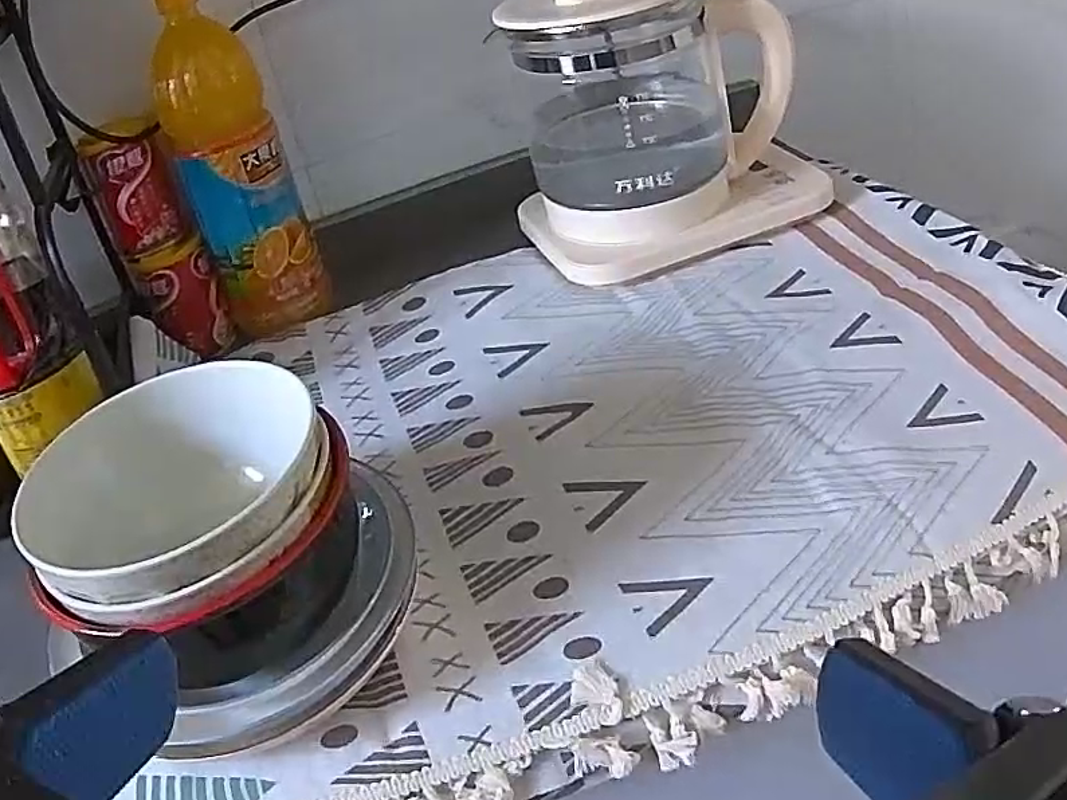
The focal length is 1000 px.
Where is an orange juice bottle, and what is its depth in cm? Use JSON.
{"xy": [207, 87], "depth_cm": 67.8}
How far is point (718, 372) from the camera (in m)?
0.61
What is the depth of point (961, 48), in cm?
95.8
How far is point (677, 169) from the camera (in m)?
0.69
